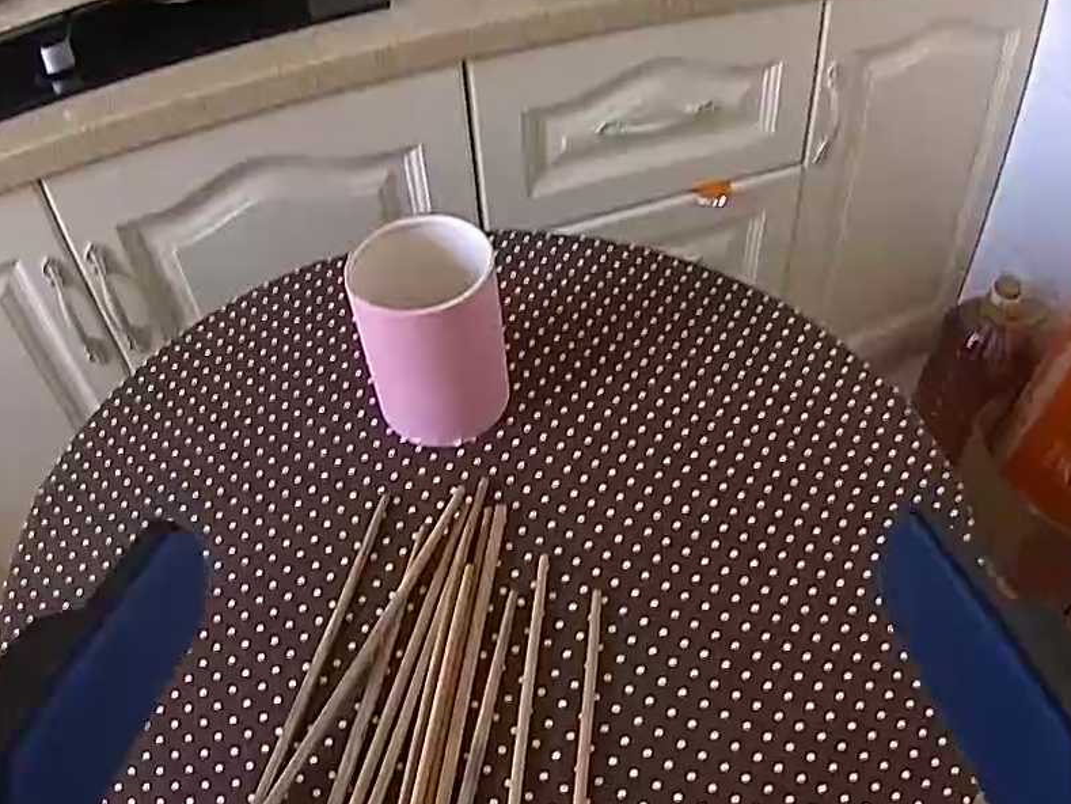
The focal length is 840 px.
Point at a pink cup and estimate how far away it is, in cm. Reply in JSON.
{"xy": [429, 348], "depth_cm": 43.2}
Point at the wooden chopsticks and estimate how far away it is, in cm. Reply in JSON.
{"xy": [433, 725], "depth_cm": 34.7}
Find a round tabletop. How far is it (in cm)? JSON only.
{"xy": [745, 399], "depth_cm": 49.9}
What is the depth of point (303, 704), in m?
0.358
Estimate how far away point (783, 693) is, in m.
0.360
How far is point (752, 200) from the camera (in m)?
0.987
